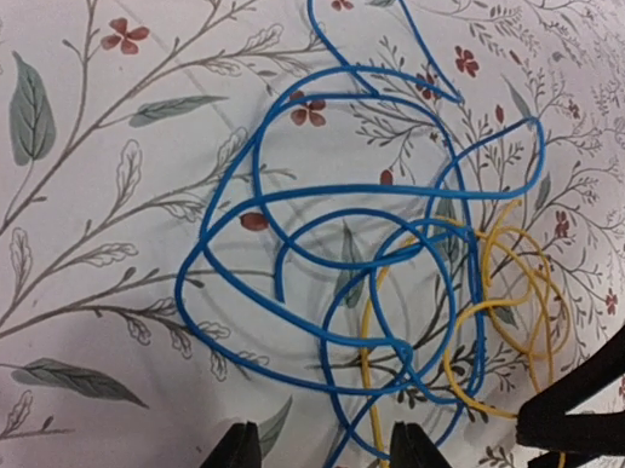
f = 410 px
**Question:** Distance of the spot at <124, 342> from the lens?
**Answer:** 3.7 inches

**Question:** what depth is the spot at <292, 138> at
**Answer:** 4.9 inches

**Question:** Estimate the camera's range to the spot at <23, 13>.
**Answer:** 3.6 inches

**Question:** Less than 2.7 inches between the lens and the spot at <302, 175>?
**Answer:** nope

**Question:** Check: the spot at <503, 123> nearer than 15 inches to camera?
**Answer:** yep

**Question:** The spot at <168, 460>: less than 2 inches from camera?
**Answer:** nope

